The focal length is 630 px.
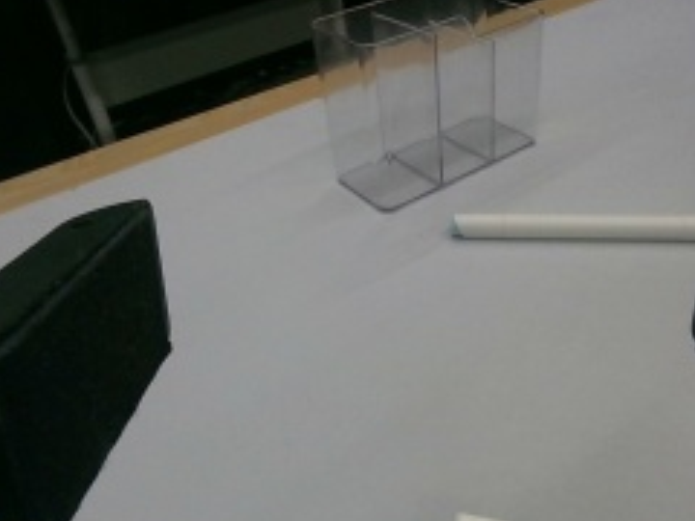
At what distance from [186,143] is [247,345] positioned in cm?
28.8

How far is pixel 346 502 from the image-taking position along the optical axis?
22.7cm

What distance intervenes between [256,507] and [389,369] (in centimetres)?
8.0

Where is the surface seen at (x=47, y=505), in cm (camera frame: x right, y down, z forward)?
(-3.3, 2.7, 7.3)

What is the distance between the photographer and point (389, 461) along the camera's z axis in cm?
23.8

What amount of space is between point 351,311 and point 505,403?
0.091 metres

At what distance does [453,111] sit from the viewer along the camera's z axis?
361mm

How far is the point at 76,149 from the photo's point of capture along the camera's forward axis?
189.1 cm

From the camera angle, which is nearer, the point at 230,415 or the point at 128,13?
the point at 230,415

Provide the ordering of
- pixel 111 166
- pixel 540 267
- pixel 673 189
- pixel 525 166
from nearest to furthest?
pixel 540 267 < pixel 673 189 < pixel 525 166 < pixel 111 166

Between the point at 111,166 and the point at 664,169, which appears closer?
the point at 664,169

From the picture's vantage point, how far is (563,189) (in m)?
0.369

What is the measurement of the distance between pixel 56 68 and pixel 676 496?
1.883 m

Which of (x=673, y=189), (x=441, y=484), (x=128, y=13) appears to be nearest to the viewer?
(x=441, y=484)

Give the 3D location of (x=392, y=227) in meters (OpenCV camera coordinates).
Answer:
(0.026, -0.019, 0.362)

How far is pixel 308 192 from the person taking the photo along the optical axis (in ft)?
1.336

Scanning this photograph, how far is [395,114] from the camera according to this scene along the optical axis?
1.117 feet

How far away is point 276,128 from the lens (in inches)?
19.34

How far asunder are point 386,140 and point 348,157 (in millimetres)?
42

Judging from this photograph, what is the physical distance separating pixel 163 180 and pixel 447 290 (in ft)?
0.773

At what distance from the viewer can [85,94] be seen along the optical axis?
164.7 cm

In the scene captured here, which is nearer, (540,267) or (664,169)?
(540,267)

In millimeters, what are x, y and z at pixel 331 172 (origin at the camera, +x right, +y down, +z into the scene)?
(-10, -59, 423)
